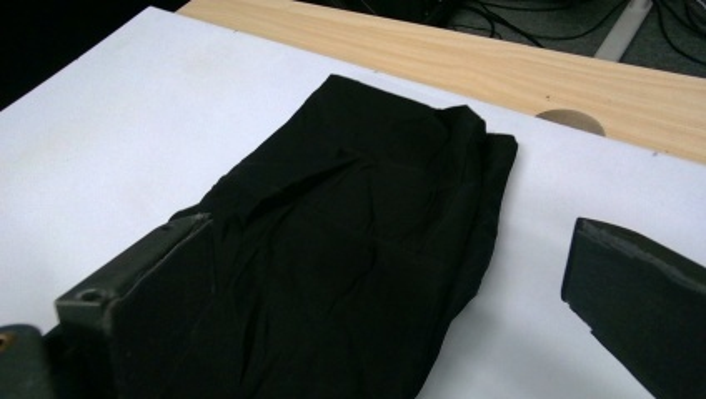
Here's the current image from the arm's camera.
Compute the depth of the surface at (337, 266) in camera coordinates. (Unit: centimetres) Roughly 19 cm from the viewpoint.
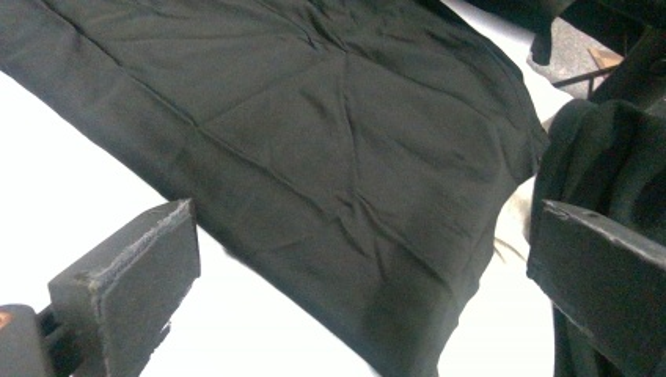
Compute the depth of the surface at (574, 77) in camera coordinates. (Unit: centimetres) Roughly 120 cm from the viewpoint.
